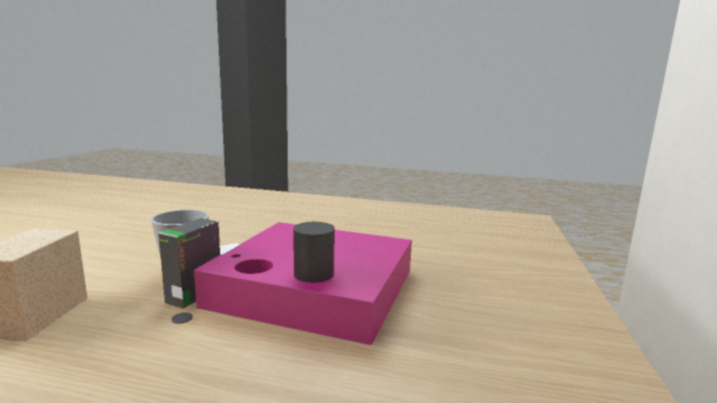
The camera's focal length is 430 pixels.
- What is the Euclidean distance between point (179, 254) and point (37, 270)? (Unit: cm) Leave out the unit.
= 12.7
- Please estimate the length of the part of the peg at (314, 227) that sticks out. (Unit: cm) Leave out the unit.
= 5.3
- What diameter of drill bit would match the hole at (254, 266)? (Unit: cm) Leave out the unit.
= 4.2
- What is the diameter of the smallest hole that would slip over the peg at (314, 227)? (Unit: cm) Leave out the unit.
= 4.3
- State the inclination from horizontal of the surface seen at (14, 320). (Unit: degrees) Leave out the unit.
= 90
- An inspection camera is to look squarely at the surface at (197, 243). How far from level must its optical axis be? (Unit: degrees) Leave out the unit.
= 0
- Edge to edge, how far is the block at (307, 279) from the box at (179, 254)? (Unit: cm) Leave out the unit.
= 0.6
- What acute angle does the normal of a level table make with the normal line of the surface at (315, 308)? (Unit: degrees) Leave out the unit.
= 90
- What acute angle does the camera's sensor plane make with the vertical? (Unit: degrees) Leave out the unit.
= 15
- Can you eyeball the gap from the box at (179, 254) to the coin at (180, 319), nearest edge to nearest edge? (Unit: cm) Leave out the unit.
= 1.0
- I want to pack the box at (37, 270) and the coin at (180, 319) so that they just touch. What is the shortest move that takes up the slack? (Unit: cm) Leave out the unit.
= 11.4
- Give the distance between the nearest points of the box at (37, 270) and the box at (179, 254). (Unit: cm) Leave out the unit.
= 9.1
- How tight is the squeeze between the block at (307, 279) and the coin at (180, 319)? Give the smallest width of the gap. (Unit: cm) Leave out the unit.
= 1.3
